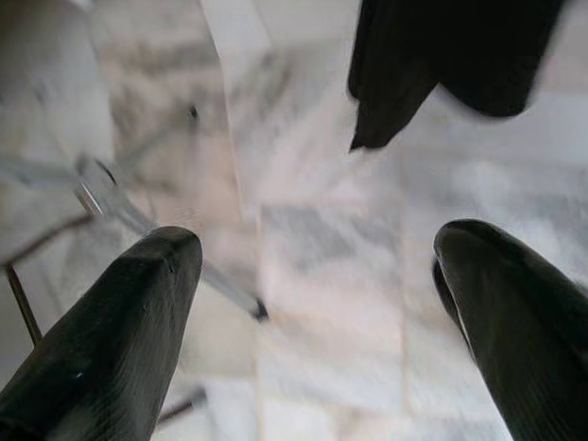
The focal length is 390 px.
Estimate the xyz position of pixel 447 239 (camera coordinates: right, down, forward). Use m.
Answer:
(0.040, 0.005, 0.098)

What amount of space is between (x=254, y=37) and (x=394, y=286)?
564 mm

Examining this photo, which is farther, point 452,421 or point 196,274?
point 452,421

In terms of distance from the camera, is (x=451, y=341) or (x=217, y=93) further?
(x=217, y=93)

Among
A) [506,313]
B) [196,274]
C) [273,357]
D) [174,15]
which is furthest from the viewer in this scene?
[174,15]

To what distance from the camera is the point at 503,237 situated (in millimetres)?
82

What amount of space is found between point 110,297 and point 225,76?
2.640 ft

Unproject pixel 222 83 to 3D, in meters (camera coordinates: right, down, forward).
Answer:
(-0.148, -0.285, 0.800)

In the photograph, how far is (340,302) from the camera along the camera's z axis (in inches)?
26.20

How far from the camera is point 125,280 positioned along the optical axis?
0.069 m

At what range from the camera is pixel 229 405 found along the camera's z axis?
730mm

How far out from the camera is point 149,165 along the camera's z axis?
33.32 inches

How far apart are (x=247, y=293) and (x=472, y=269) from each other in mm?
671

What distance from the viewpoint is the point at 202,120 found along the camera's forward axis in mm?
810

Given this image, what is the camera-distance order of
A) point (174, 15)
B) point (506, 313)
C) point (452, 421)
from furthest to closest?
point (174, 15) > point (452, 421) > point (506, 313)

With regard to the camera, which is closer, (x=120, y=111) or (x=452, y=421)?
(x=452, y=421)

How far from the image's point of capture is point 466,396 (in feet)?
1.921

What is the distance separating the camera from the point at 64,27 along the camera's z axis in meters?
0.952

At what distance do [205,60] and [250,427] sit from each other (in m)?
0.739

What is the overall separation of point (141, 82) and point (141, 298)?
0.917 m

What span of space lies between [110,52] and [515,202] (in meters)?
0.906

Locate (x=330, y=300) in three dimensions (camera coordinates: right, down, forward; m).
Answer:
(0.064, 0.141, 0.673)

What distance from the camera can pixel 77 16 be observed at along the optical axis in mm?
940
